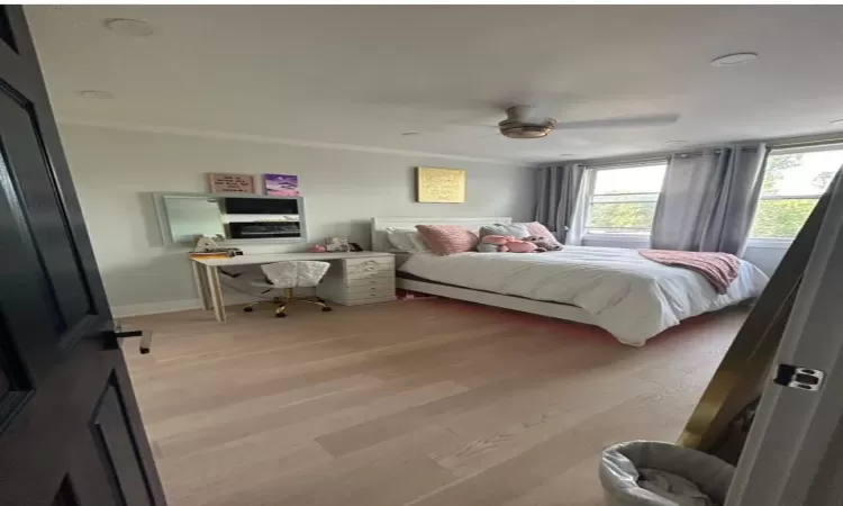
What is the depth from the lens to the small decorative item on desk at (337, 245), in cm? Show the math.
Edges: (324, 245), (349, 245)
Real span across the view ≈ 31.3 cm
Span in the image = 349 - 324 = 25 px
Focal length ≈ 370 px
Distance from the camera = focal length × real span / span in the image = 370 × 31.3 / 25 = 463.2 cm
